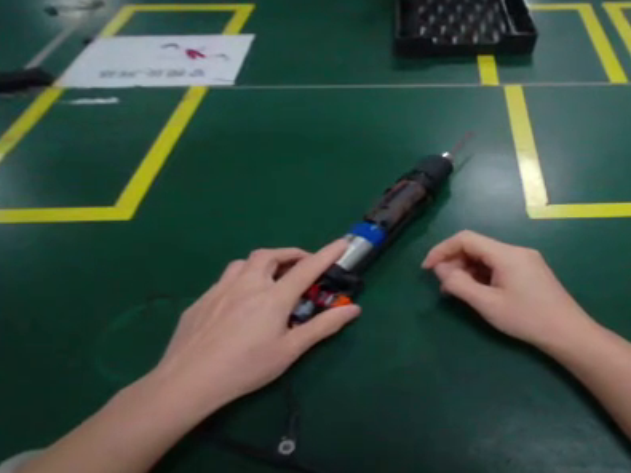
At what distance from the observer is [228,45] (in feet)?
2.476

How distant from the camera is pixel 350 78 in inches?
25.76

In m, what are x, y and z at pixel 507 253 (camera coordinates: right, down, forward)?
(0.126, 0.015, 0.315)

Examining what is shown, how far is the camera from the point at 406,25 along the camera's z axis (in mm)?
722

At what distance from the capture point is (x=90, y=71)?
0.765m

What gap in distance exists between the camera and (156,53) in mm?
769

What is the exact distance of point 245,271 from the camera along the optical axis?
36.9 cm

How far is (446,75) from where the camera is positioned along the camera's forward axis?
2.044 feet

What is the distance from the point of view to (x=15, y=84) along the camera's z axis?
78.1 cm

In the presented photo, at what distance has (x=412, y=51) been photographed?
26.60 inches
